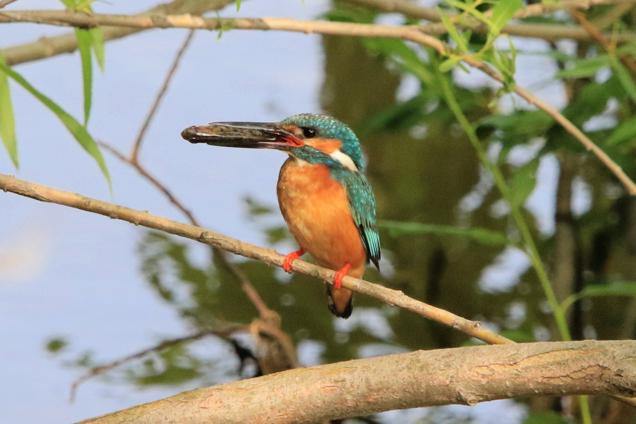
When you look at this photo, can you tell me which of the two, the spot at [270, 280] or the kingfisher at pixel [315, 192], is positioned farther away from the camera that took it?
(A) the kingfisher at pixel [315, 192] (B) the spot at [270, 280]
B
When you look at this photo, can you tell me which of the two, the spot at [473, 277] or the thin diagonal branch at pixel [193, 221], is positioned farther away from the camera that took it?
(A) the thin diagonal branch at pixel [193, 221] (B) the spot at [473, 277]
B
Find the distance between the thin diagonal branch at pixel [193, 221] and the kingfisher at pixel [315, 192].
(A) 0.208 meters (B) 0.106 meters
B
